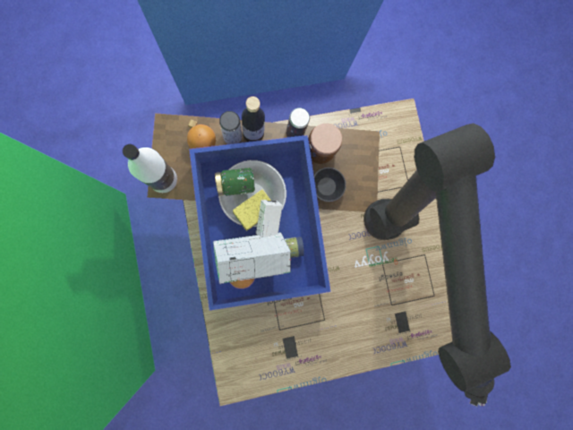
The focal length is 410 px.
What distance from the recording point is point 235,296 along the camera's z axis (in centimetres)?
110.5

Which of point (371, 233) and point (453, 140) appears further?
point (371, 233)

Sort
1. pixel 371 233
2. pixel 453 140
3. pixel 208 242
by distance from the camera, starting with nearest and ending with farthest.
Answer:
1. pixel 453 140
2. pixel 208 242
3. pixel 371 233

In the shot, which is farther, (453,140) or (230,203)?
(230,203)

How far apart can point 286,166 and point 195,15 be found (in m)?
0.517

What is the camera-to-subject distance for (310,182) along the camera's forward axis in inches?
40.68

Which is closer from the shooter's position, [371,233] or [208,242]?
[208,242]

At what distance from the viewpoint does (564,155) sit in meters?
1.927

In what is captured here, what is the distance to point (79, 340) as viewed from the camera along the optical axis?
107.2 cm

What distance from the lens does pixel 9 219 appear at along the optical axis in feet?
2.833

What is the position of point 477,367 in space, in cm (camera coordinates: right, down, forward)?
(35.2, 28.1, 75.0)

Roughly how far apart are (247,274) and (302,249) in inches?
7.62

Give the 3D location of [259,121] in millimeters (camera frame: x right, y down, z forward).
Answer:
(-67, -230, 1001)

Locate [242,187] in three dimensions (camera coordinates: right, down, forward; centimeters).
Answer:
(-11.2, -6.9, 102.7)

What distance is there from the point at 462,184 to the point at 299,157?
21.95 inches

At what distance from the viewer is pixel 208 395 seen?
1.696m

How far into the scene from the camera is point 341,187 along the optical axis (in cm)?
114.1

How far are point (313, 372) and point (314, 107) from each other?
3.892ft

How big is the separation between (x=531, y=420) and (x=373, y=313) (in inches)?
48.43

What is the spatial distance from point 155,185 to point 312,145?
16.22 inches

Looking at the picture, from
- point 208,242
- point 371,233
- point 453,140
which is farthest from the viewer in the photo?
point 371,233

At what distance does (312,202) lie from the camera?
1.033 m

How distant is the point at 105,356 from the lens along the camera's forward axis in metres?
1.216
